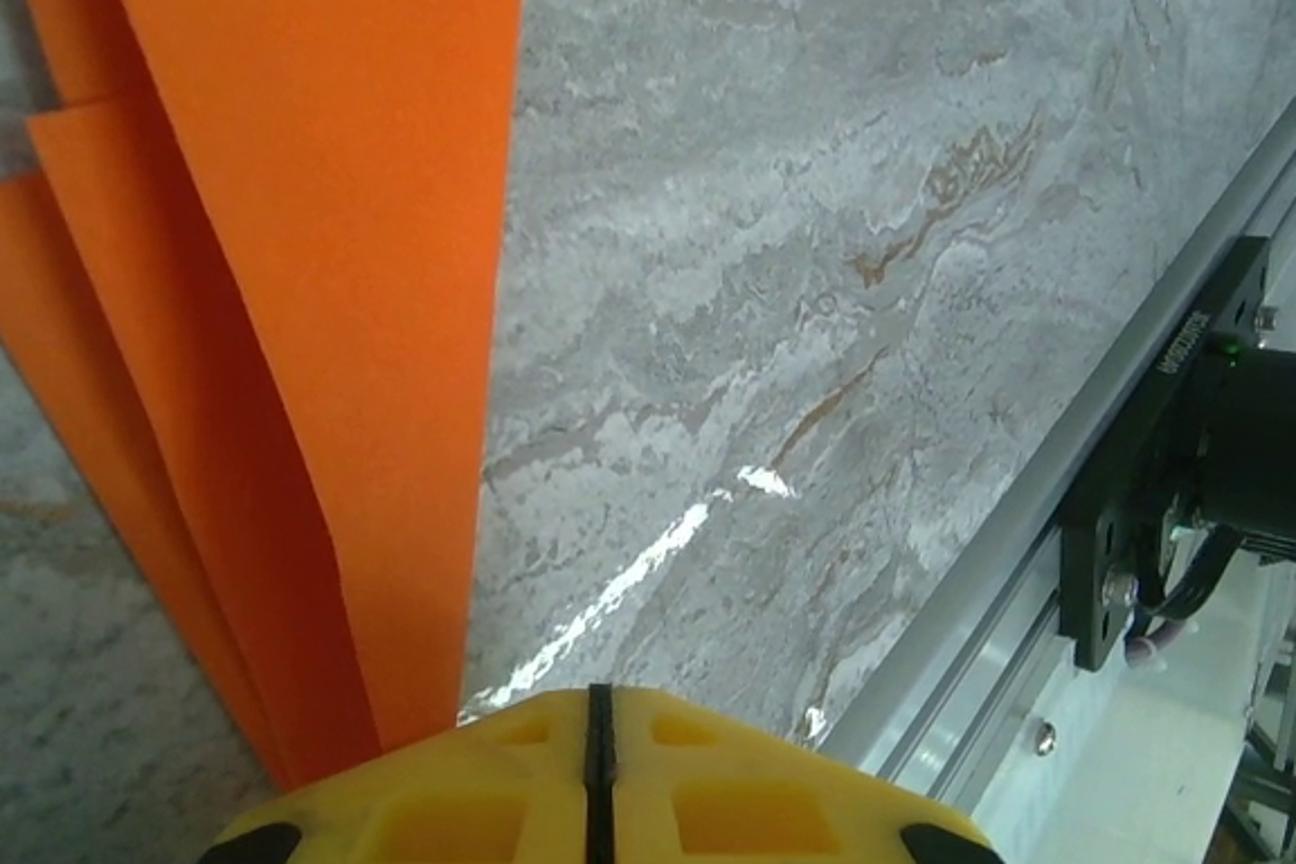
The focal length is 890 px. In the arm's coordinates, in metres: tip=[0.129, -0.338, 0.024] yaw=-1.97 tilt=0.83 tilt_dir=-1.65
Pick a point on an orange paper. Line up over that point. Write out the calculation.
Orange paper: at (3, 235)
Going straight down, the gripper lands at: (510, 686)
Offset right in the image ≈ -0.045 m
Offset up in the image ≈ 0.053 m
Image right, in the arm's axes = (cos(yaw), sin(yaw)) = (cos(-1.97), sin(-1.97)) = (-0.389, -0.921)
Image up, in the arm's axes = (-sin(yaw), cos(yaw)) = (0.921, -0.389)
Move = offset right × image right + offset up × image up = -0.045 × (-0.389, -0.921) + 0.053 × (0.921, -0.389) = (0.066, 0.021) m
Target = tip + move = (0.129, -0.338) + (0.066, 0.021) = (0.195, -0.317) m
Length of the move = √(0.066² + 0.021²) = 0.069 m
Lined up before moving (within 0.02 m)? 0.069 ≥ 0.02, so no
